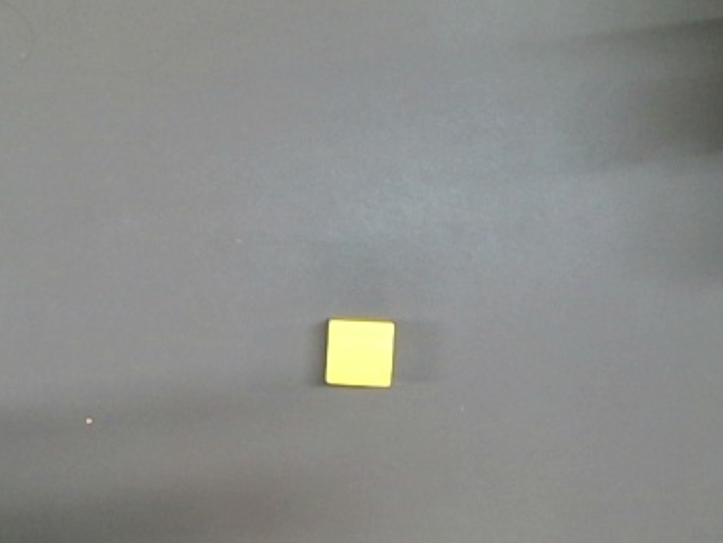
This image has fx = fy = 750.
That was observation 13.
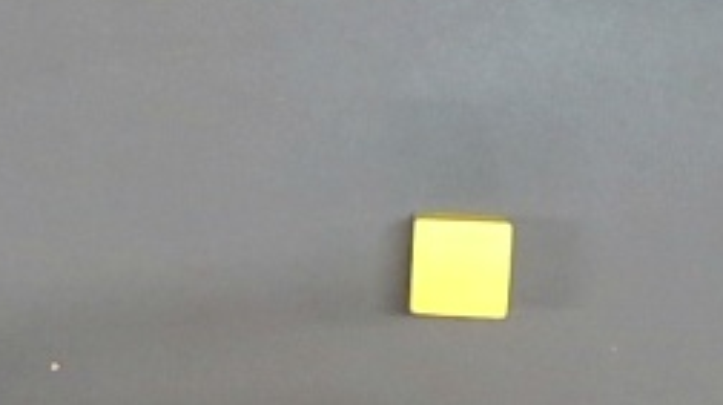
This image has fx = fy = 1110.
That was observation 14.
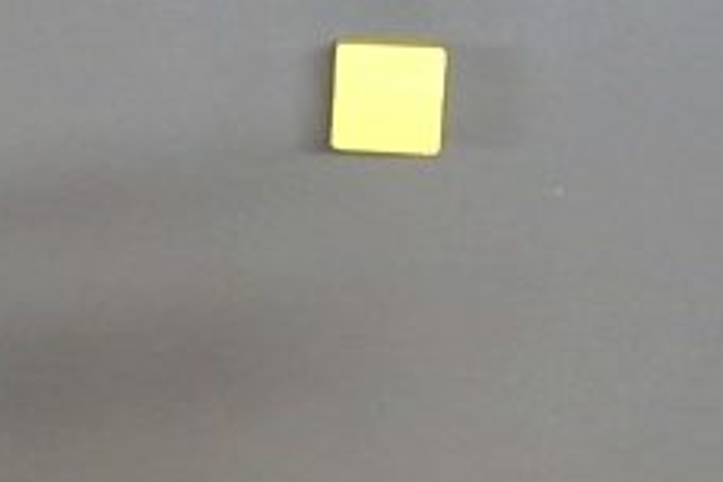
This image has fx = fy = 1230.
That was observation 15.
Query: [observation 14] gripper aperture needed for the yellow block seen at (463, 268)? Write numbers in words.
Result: five centimetres
